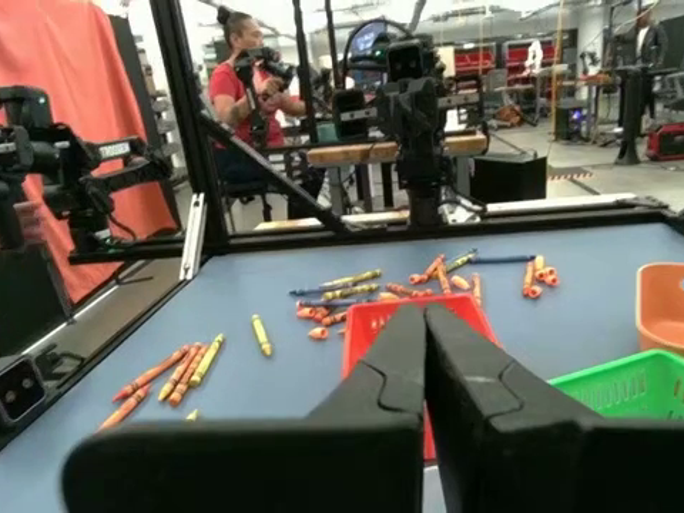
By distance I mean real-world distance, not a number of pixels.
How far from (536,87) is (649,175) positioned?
123.8 centimetres

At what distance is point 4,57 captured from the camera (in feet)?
6.482

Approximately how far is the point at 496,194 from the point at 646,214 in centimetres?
121.3

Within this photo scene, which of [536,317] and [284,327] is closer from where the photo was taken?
[536,317]

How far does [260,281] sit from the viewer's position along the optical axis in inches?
26.30

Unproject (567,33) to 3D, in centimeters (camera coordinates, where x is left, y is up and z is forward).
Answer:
(-204.8, 202.1, 403.5)

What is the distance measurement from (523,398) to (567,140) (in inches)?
192.97

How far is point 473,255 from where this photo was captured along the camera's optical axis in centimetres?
64.1

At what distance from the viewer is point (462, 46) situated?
3.839 metres

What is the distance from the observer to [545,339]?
425 mm

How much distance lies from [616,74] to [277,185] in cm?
435.4

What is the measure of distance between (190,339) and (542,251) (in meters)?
0.475

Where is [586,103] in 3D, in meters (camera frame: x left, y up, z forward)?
(-2.254, 1.413, 4.101)

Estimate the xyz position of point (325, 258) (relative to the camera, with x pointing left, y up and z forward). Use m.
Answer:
(0.024, -0.003, 0.725)

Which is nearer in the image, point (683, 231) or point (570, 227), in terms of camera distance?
point (683, 231)

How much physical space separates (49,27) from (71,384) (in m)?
2.369

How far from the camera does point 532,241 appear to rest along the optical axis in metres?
0.681

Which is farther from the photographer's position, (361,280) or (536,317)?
(361,280)

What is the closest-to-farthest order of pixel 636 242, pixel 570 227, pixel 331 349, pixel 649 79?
pixel 331 349
pixel 636 242
pixel 570 227
pixel 649 79

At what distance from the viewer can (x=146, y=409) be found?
1.348ft

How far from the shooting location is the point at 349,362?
36.6 centimetres

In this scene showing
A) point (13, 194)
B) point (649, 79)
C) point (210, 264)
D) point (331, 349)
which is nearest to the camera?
point (331, 349)

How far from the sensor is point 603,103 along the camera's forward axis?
4.199 metres
